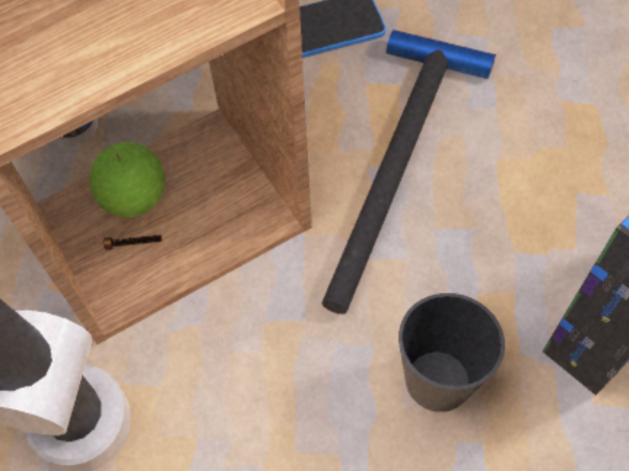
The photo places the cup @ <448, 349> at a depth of 74.6 cm.
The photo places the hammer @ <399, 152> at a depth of 83.2 cm.
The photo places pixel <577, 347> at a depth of 70.5 cm.
